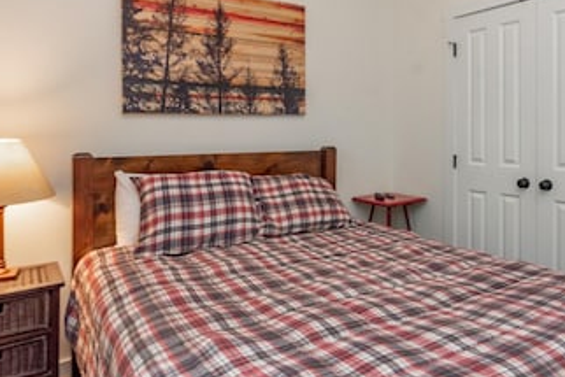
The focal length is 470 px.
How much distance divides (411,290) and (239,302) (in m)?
0.57

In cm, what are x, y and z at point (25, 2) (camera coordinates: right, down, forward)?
(-119, -90, 238)

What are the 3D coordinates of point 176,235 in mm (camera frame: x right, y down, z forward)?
(-455, 198, 2295)

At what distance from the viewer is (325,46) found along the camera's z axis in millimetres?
3185

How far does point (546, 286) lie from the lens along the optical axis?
1.53m

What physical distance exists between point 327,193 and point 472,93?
1.17 metres

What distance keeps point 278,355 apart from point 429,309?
0.51 meters

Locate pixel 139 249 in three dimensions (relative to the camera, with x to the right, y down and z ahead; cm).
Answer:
(-61, 25, 228)

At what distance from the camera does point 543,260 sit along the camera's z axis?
2.51m

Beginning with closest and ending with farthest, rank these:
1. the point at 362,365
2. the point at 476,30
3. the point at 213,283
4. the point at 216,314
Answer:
the point at 362,365 → the point at 216,314 → the point at 213,283 → the point at 476,30

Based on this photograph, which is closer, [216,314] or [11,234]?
[216,314]

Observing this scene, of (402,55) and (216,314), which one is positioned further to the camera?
(402,55)

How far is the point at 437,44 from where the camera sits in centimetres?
308

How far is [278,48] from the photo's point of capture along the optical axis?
2.98m

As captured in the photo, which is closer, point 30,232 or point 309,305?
point 309,305

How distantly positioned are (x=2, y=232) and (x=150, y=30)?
118 cm

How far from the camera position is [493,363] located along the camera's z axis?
1.09m

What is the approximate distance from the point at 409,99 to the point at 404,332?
243 centimetres

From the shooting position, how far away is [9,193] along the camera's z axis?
2.06 metres

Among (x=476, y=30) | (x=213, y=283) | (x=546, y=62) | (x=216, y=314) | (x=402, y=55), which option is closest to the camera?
(x=216, y=314)

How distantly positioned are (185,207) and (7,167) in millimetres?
704

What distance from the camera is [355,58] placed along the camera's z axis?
3.33m

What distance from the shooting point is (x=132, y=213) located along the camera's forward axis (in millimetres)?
2428
